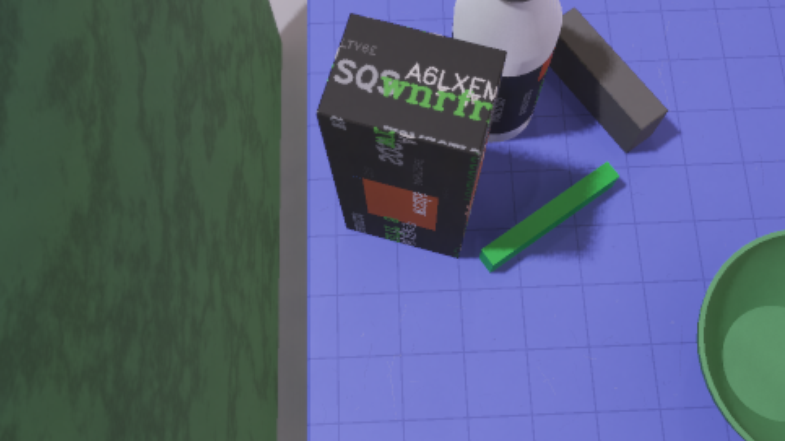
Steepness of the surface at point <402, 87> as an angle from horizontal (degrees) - 0 deg
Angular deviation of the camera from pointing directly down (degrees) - 16 deg
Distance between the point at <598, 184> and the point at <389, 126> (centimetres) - 20.7 cm
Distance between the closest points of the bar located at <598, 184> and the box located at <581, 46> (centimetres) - 2.1 cm
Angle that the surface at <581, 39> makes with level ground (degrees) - 0 deg
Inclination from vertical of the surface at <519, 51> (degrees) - 26 deg
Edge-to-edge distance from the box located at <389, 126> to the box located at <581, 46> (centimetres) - 9.0 cm
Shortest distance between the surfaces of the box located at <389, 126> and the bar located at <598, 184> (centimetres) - 1.2 cm
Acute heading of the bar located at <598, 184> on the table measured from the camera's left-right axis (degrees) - 35 deg
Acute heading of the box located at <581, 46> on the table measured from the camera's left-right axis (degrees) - 54 deg
